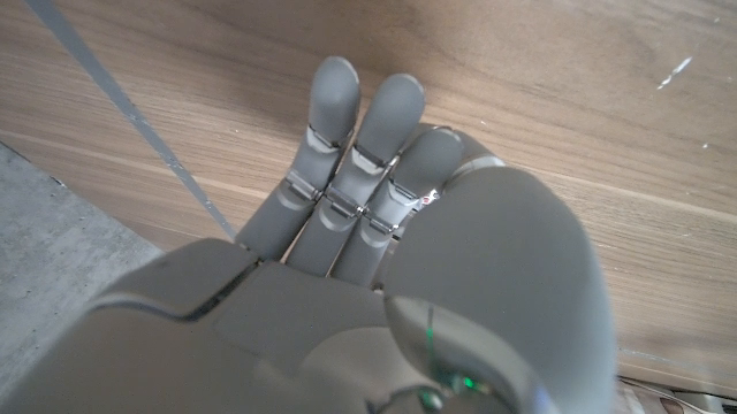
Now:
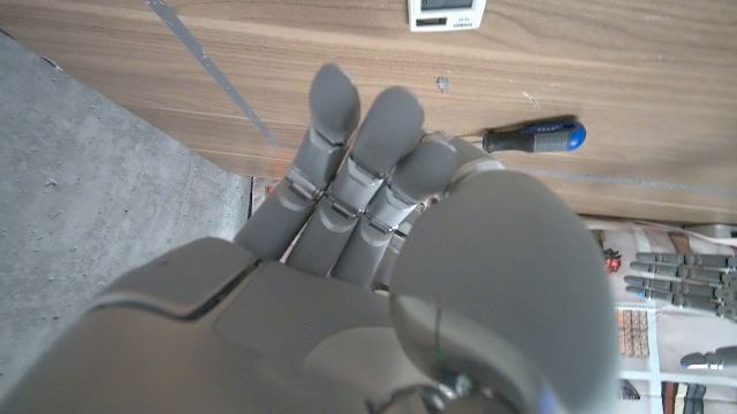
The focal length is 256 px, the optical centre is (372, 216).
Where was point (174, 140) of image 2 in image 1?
[156, 248]
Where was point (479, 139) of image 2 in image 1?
hidden
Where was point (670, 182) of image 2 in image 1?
[650, 353]
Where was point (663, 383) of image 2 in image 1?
out of view
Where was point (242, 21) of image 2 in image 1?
[248, 188]
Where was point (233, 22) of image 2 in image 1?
[239, 187]
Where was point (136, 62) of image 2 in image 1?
[140, 194]
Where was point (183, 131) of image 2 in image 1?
[168, 243]
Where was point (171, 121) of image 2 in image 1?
[158, 234]
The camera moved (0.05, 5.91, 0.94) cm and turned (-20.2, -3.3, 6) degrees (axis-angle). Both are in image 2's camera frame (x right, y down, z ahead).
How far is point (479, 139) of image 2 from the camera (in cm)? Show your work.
Same point in image 1: hidden, so can't triangulate
Estimated depth: about 36.7 cm
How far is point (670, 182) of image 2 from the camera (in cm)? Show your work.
Same point in image 1: (650, 353)
Lens distortion: small, but non-square pixels can throw off triangulation
Estimated depth: about 42.6 cm
